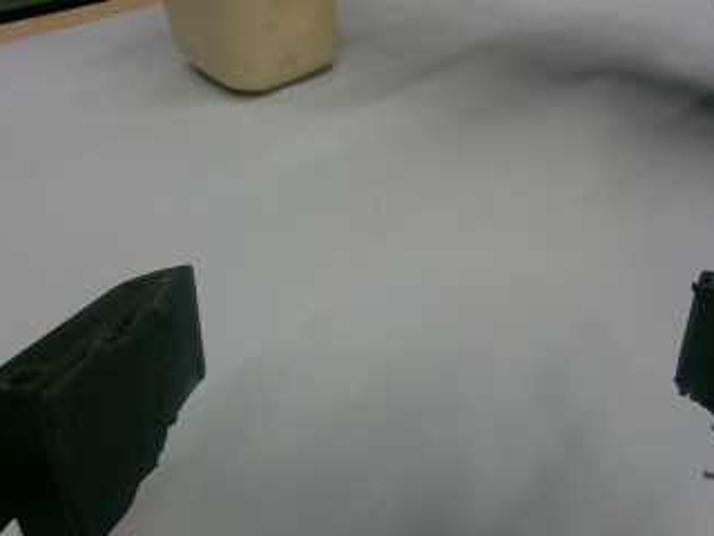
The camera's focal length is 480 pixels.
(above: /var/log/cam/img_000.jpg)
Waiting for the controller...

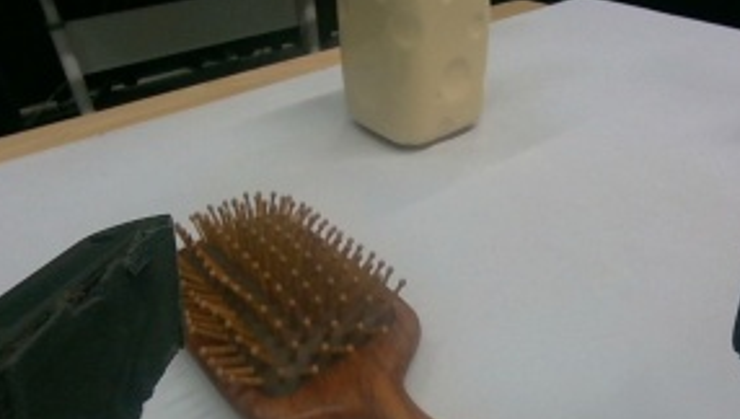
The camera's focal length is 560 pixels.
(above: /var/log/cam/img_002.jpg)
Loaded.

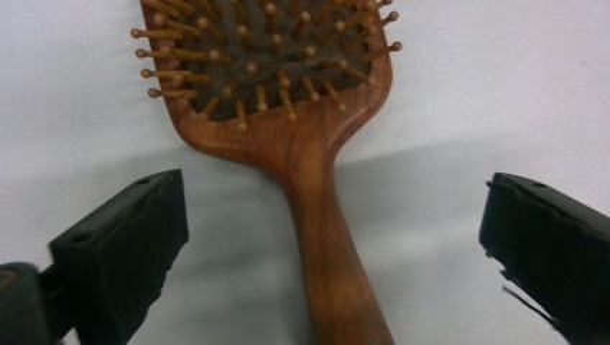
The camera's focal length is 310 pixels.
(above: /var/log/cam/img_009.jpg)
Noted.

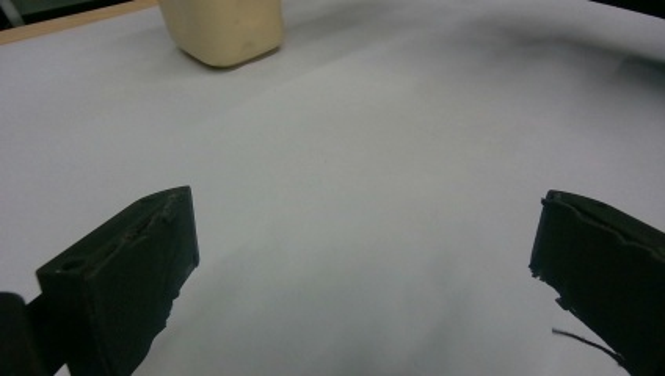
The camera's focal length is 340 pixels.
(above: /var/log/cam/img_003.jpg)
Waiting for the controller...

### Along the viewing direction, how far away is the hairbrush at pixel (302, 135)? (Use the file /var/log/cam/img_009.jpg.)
10.7 cm

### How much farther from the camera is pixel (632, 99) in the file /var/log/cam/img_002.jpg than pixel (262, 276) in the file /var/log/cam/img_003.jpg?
28.7 cm

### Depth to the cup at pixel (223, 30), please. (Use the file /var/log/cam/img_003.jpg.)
25.9 cm

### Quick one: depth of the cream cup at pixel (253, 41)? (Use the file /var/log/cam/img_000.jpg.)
26.5 cm

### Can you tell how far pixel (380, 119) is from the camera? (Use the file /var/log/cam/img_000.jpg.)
27.4 cm

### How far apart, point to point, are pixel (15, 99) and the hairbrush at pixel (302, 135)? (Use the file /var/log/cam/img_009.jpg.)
11.2 cm

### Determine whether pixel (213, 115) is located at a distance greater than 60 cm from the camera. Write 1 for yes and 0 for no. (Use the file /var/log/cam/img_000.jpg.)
0

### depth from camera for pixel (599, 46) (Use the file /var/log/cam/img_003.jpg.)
35.2 cm

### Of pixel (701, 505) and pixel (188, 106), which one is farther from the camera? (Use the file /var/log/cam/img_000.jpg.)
pixel (188, 106)

